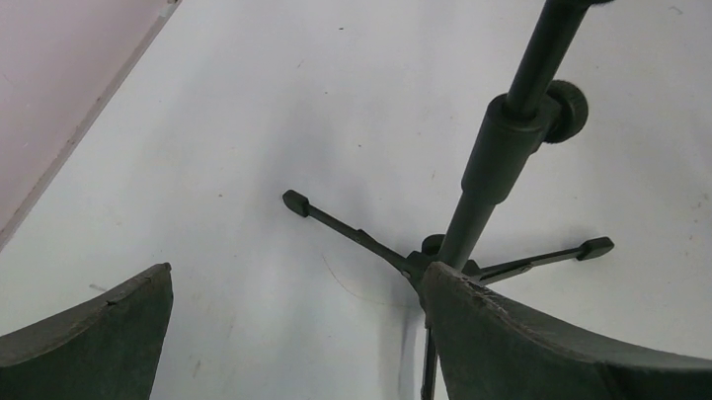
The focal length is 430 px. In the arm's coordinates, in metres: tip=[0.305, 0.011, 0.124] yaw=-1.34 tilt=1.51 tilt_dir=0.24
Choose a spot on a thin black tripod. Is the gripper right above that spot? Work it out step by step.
Thin black tripod: at (536, 115)
Where the gripper would land: (314, 375)
Offset right in the image ≈ 0.079 m
Offset up in the image ≈ 0.033 m
Image right, in the arm's axes = (cos(yaw), sin(yaw)) = (cos(-1.34), sin(-1.34)) = (0.229, -0.973)
Image up, in the arm's axes = (-sin(yaw), cos(yaw)) = (0.973, 0.229)
Move = offset right × image right + offset up × image up = 0.079 × (0.229, -0.973) + 0.033 × (0.973, 0.229) = (0.050, -0.069) m
Target = tip + move = (0.305, 0.011) + (0.050, -0.069) = (0.355, -0.058) m
Distance to move = √(0.050² + (-0.069)²) = 0.085 m
Lined up (within 0.02 m)? 0.085 ≥ 0.02, so no
